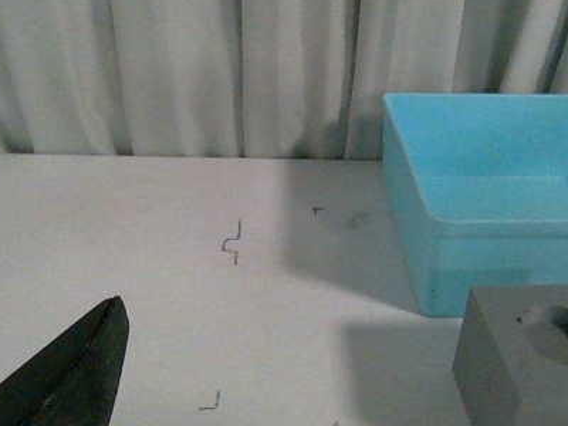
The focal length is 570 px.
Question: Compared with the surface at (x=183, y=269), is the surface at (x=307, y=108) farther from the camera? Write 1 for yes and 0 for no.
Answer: 1

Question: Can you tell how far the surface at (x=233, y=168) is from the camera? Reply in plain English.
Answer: It's 65.7 cm away.

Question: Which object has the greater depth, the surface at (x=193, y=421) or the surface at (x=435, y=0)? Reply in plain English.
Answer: Farther: the surface at (x=435, y=0)

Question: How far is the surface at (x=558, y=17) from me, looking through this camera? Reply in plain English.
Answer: The camera is 57.3 cm from the surface at (x=558, y=17).

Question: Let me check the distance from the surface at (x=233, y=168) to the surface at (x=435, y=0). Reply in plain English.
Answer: 28.3 cm

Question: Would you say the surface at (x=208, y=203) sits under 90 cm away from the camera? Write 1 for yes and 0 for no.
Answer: 1

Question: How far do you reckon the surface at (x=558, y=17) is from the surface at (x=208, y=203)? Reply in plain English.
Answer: Looks like 41.5 cm.

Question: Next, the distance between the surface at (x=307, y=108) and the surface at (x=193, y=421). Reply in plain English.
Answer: Around 36.8 cm.

